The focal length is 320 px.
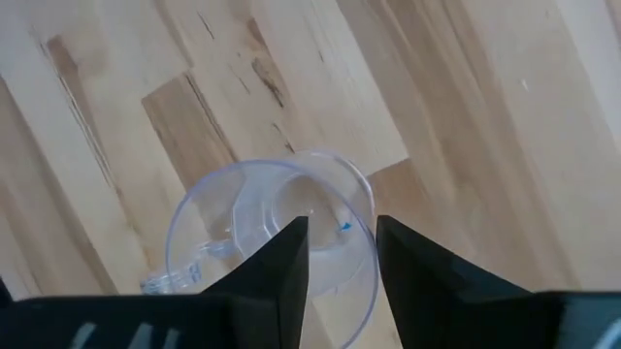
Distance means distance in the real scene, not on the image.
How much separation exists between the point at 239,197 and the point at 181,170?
4.2 centimetres

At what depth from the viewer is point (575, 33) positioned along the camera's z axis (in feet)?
0.477

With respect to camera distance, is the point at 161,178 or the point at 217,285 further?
the point at 161,178

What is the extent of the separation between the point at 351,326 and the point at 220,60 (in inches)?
6.98

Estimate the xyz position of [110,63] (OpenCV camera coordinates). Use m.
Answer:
(-0.131, -0.071, 0.197)

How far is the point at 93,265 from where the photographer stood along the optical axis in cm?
22.5

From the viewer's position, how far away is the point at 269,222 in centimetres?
19.2

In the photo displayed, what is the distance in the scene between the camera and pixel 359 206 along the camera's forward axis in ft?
0.587

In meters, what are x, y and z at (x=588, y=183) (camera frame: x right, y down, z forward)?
(0.135, 0.004, 0.154)

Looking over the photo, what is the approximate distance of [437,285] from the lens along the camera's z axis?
2.50 inches

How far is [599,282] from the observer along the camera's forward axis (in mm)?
160

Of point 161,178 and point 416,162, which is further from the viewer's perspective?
point 161,178

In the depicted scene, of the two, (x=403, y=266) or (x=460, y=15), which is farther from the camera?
(x=460, y=15)

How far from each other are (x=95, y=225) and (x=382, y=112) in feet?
0.686

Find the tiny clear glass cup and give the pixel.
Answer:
[262,242]

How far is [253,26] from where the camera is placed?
0.175m

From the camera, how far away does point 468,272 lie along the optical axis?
0.217ft

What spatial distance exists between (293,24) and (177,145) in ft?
0.333
